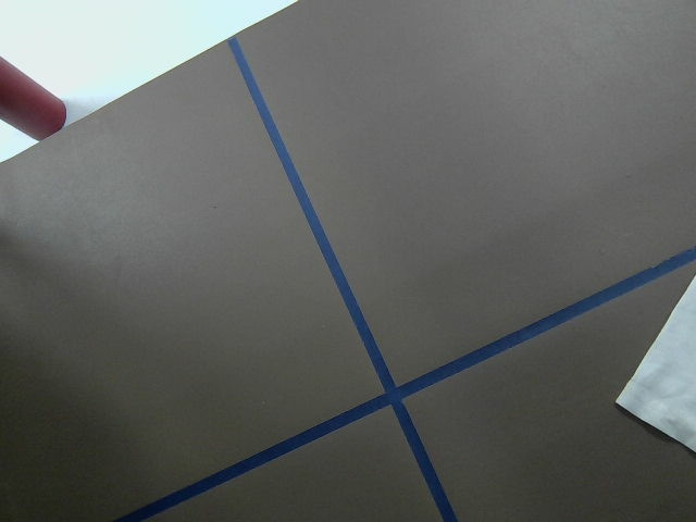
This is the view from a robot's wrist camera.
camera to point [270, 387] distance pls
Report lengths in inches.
17.3 in from the camera.

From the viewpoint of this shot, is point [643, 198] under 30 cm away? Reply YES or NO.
NO.

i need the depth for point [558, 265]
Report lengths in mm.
Close to 419 mm.

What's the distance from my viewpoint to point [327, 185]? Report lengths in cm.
Point [327, 185] sits about 47.4 cm away.

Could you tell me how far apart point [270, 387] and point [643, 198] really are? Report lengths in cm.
Estimated: 35.2 cm.

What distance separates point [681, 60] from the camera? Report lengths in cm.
Maybe 43.8 cm.

